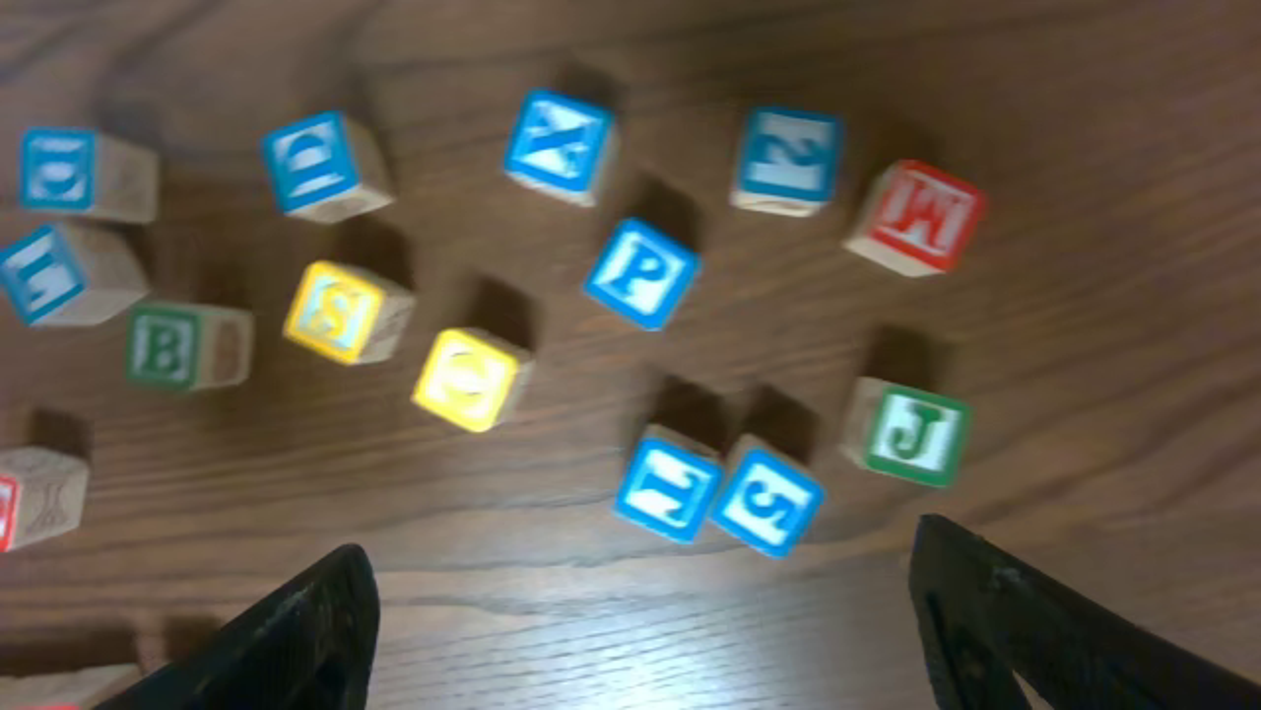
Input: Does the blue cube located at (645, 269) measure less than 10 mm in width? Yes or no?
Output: no
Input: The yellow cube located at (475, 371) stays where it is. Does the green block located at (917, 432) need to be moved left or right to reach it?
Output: left
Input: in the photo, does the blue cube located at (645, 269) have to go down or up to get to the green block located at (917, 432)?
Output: down
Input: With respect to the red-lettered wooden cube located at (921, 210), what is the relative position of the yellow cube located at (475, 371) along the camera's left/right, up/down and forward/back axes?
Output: 153 mm to the left, 55 mm down, 17 mm forward
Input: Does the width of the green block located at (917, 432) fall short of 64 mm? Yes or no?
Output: yes
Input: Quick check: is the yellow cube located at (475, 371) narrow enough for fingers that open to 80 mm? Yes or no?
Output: yes
